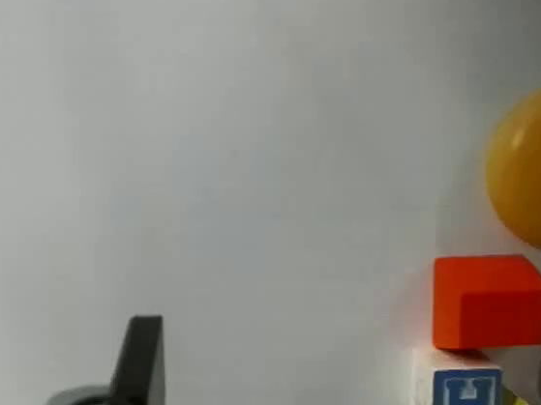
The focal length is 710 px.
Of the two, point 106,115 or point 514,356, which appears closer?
point 106,115

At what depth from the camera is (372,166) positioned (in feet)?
0.999

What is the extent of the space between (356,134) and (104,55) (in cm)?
10.9

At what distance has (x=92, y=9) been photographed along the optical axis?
0.939 feet

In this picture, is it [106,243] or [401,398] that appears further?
[401,398]

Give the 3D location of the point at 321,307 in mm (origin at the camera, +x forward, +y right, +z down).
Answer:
(311, 22, 46)

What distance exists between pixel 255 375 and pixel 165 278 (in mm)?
59

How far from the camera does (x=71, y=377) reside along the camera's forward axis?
0.305 m

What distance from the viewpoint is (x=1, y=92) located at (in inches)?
11.30

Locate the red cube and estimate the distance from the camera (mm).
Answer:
(494, 303), 282 mm

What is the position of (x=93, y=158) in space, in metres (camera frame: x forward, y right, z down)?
(0.294, -0.074, -0.019)

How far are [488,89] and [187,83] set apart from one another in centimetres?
12.4

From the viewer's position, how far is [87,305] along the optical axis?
0.301 metres

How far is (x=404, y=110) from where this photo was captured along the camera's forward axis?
0.992 feet

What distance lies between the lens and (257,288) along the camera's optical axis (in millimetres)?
307

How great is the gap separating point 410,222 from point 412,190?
14 mm

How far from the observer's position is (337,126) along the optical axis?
0.987ft
